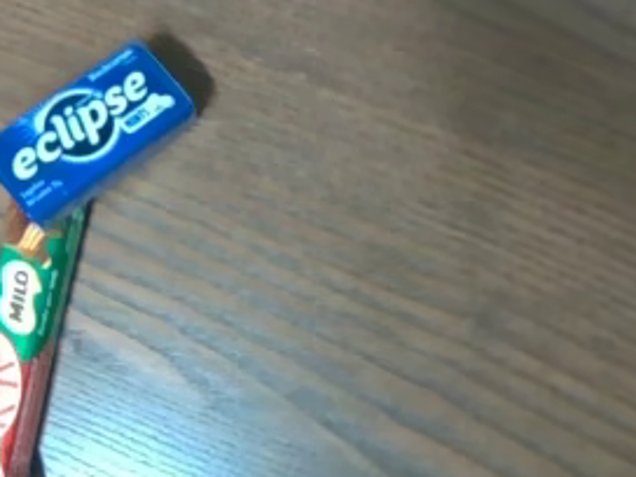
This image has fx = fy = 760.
Prompt: How long does the blue packet located at [68, 146] measure from end to end? Answer in a sentence.
Response: Measured along its longest side, the blue packet located at [68, 146] is about 3.0 inches.

Prompt: Can I get the width of the blue packet located at [68, 146]? Answer in a sentence.
Response: Measured across, the blue packet located at [68, 146] comes to 1.5 inches.

Prompt: Any idea how far the green-and-red KitKat Milo bar located at [5, 386] is from the blue packet located at [68, 146]? Reply in plain English.
Response: Straight-line distance, the green-and-red KitKat Milo bar located at [5, 386] to the blue packet located at [68, 146]: 3.8 inches.

